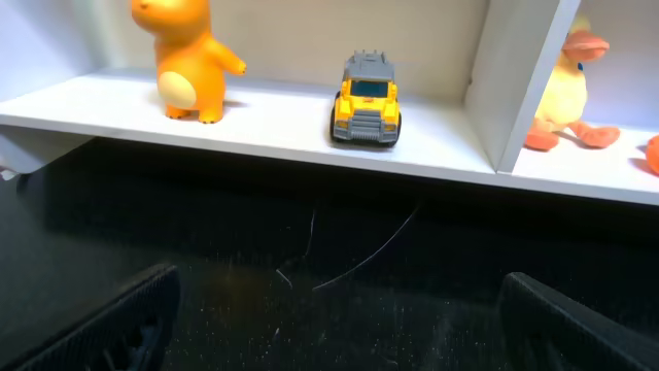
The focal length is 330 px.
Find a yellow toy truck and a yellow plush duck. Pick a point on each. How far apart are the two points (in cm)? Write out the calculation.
Yellow toy truck: at (367, 119), depth ≈ 28.4 cm
Yellow plush duck: at (559, 112), depth ≈ 31.8 cm
Difference across the image ≈ 19.1 cm
Depth difference = 31.8 - 28.4 = 3.4 cm
Total distance = sqrt(difference across the image^2 + depth difference^2) = sqrt(19.1^2 + 3.4^2) = 19.4 cm
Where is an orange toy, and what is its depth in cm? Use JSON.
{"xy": [193, 58], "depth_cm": 30.8}
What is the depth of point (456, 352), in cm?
24.1
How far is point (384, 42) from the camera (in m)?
0.43
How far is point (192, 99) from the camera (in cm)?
32.5
